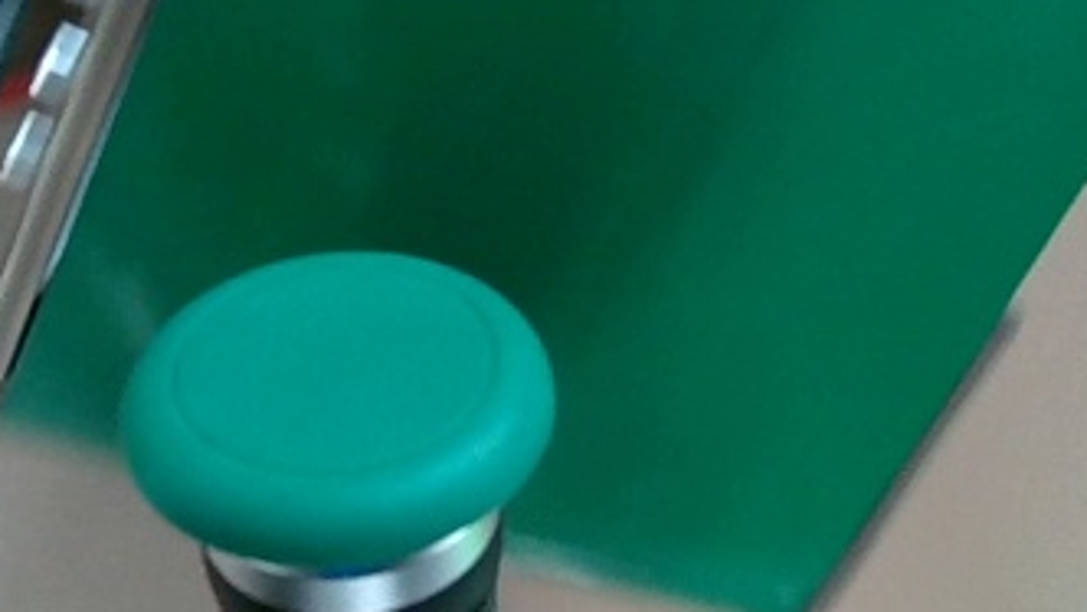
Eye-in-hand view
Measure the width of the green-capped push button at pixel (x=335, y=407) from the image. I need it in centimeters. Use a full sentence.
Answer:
To fit around the green-capped push button at pixel (x=335, y=407), the fingers should spread 3.9 centimeters.
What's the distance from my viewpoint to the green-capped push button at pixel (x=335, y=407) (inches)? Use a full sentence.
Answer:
The camera is separated from the green-capped push button at pixel (x=335, y=407) by 4.5 inches.
